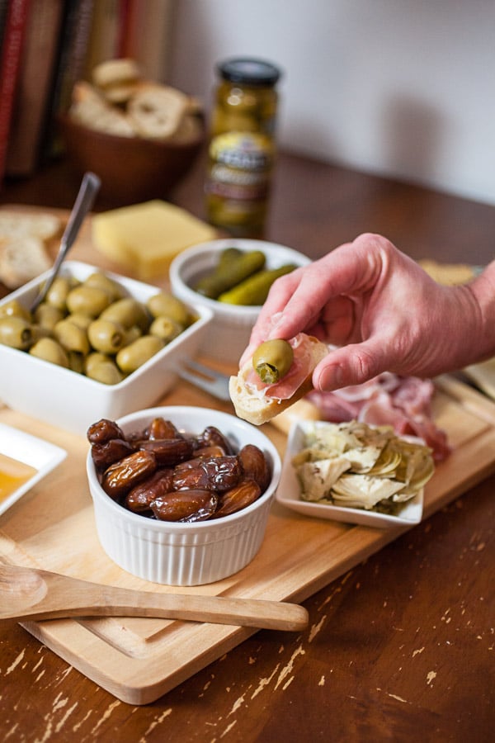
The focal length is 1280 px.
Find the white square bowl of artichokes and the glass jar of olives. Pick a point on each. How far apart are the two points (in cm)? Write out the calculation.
White square bowl of artichokes: pixel (355, 474), depth ≈ 74.6 cm
Glass jar of olives: pixel (242, 145), depth ≈ 103.6 cm
Offset across the image ≈ 25.1 cm
Depth offset = 103.6 - 74.6 = 29.0 cm
Straight-line distance = √(offset across the image² + depth offset²) = √(25.1² + 29.0²) = 38.4 cm
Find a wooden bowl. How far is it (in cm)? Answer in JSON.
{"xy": [129, 161], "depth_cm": 107.5}
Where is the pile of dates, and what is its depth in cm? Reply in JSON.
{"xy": [176, 470], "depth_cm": 70.3}
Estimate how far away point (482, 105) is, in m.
1.193
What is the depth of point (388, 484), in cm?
73.5
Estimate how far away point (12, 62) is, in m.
1.083
